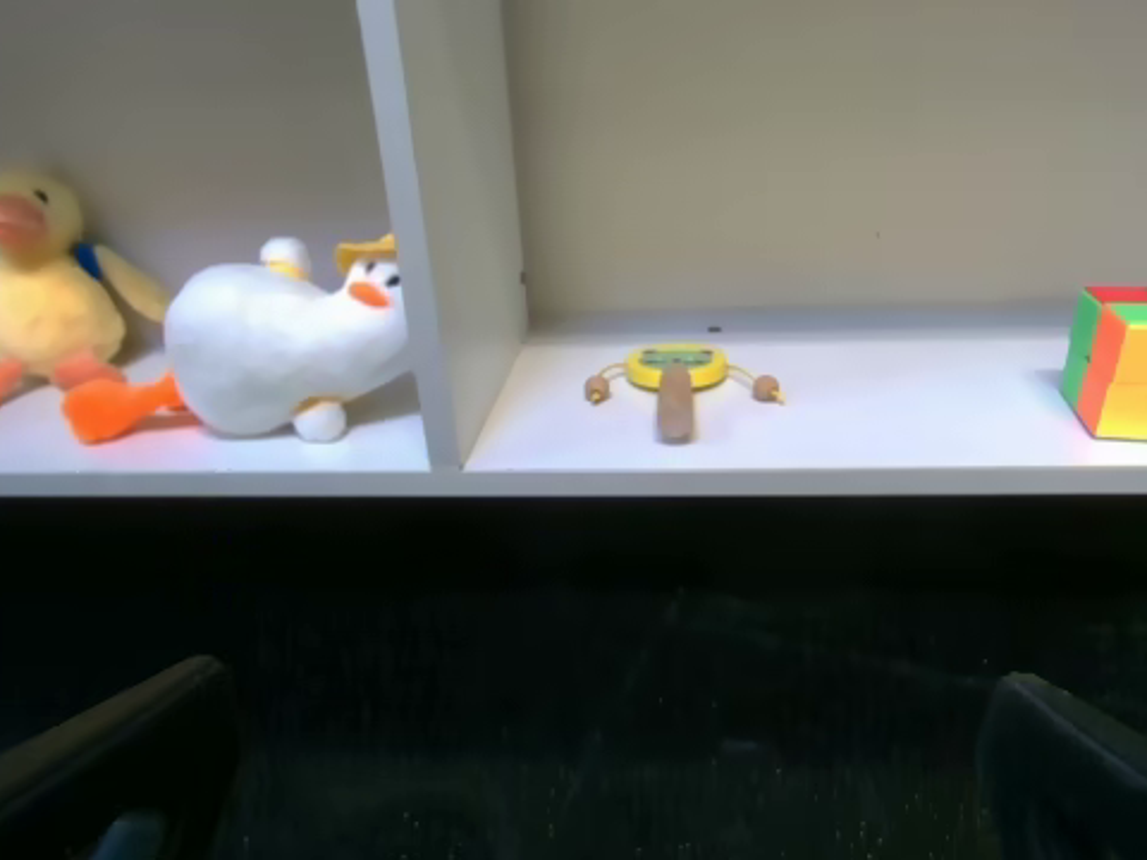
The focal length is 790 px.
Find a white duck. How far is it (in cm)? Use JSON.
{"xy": [287, 347], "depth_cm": 32.6}
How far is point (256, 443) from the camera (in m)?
0.345
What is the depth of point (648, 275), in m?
0.473
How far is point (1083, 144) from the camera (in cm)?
42.5
